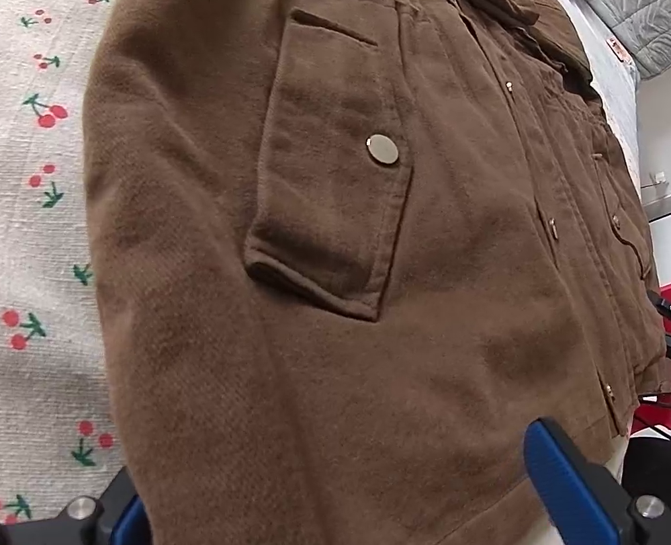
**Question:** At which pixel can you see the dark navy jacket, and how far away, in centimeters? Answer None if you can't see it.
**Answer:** None

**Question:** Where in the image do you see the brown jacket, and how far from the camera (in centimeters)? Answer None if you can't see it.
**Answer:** (x=328, y=264), 13 cm

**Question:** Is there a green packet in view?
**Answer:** Nope.

